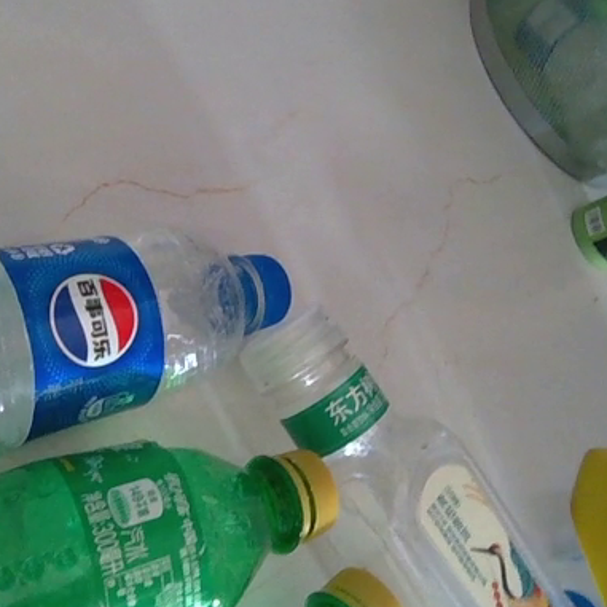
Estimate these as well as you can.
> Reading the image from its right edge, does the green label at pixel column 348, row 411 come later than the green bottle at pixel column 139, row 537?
No
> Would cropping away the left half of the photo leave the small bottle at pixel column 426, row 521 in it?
Yes
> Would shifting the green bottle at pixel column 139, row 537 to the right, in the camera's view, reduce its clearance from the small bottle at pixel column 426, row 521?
Yes
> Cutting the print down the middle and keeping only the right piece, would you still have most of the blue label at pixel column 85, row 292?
No
